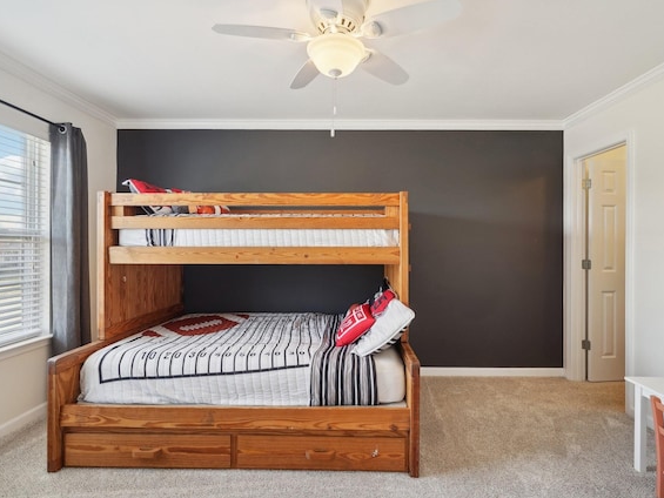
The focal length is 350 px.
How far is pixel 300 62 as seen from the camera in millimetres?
2138

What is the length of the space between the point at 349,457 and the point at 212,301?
6.38ft

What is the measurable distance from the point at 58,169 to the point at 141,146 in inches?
33.4

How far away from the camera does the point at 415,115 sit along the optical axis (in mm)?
2941

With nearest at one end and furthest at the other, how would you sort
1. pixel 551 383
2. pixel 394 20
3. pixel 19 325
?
pixel 394 20 < pixel 19 325 < pixel 551 383

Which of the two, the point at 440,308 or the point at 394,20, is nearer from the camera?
the point at 394,20

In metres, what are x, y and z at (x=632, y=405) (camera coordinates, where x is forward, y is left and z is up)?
(2.33, -2.06, -1.07)

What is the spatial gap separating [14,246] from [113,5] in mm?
1651

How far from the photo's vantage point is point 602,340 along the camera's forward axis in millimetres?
2936

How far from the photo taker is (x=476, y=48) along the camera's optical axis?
1.91 meters

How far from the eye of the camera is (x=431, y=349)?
312cm

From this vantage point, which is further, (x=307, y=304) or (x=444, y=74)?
(x=307, y=304)

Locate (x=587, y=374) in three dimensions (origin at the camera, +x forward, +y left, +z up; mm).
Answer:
(2942, -2195, -1076)

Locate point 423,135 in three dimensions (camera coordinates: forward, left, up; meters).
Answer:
(3.10, -0.82, 1.01)

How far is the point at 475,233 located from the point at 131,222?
266 centimetres

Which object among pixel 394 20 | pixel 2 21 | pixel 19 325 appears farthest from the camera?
pixel 19 325

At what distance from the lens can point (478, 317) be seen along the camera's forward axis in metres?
3.09

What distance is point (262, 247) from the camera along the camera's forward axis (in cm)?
211

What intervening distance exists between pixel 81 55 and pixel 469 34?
2.18m

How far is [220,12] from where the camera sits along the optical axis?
5.48 feet

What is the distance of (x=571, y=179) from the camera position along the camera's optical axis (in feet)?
9.63

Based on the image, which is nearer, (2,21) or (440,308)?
(2,21)

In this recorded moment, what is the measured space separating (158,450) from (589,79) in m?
3.39
